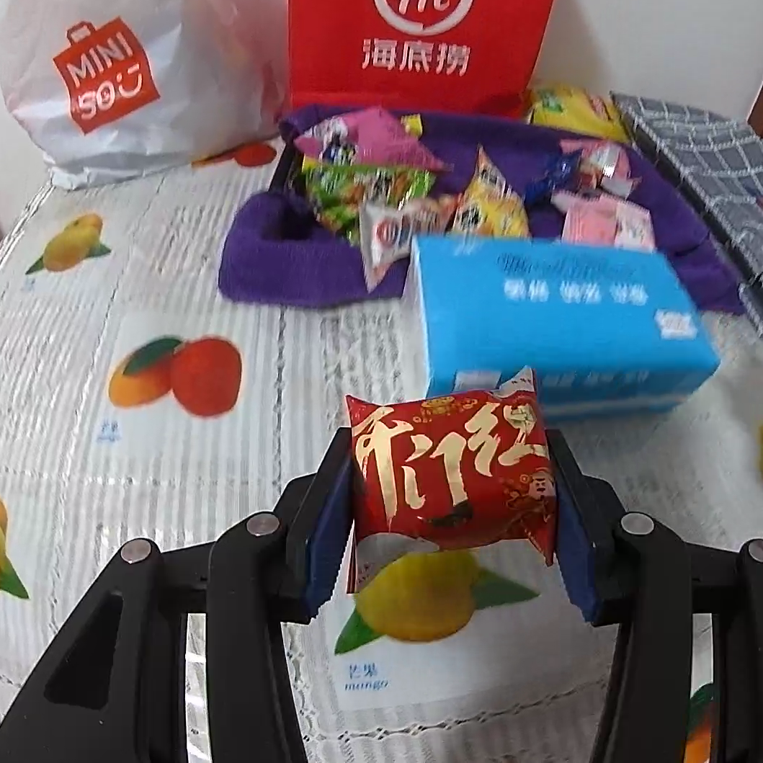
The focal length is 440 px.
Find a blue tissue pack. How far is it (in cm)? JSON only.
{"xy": [606, 325], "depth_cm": 19.7}
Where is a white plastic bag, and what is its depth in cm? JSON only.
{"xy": [125, 71], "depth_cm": 23.9}
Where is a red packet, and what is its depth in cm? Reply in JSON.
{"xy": [449, 472], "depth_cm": 9.7}
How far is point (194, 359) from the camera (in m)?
0.21
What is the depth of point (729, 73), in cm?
49.1
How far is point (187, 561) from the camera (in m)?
0.07
